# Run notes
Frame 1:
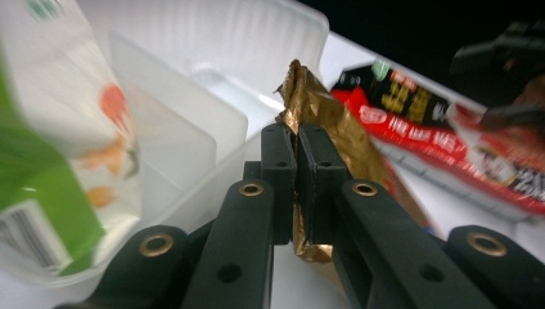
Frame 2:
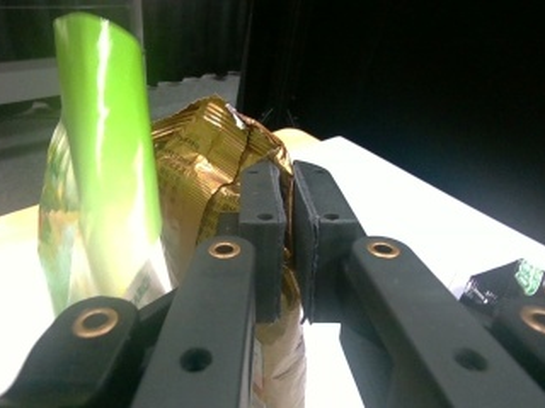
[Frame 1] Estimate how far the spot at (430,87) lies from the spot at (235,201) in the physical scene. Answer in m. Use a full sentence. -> The spot at (430,87) lies at a distance from the spot at (235,201) of about 0.346 m.
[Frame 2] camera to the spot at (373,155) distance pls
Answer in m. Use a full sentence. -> Seen from the camera, the spot at (373,155) lies at a depth of 0.521 m.
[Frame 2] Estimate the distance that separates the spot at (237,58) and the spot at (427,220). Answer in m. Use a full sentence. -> The distance separating the spot at (237,58) and the spot at (427,220) is roughly 2.256 m.
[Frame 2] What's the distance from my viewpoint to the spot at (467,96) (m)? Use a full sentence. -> The range from the camera to the spot at (467,96) is 0.964 m.
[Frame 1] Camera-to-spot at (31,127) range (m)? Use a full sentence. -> The spot at (31,127) is at a depth of 0.086 m.
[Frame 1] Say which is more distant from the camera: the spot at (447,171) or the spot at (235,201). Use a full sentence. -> Out of the spot at (447,171) and the spot at (235,201), the one further from the camera is the spot at (447,171).
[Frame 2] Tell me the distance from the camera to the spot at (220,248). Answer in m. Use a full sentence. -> Measured from the camera, the spot at (220,248) is 0.078 m away.
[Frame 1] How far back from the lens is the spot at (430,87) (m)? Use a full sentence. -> Measured from the camera, the spot at (430,87) is 0.336 m away.
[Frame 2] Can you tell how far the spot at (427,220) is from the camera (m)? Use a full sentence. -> The distance from the camera to the spot at (427,220) is 0.418 m.
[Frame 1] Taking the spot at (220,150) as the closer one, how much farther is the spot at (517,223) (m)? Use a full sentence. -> The extra depth of the spot at (517,223) over the spot at (220,150) is 0.069 m.
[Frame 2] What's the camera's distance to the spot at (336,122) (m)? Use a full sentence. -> The camera is separated from the spot at (336,122) by 1.312 m.
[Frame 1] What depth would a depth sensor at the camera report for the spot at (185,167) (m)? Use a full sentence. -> Looking through the camera, the spot at (185,167) is about 0.171 m away.
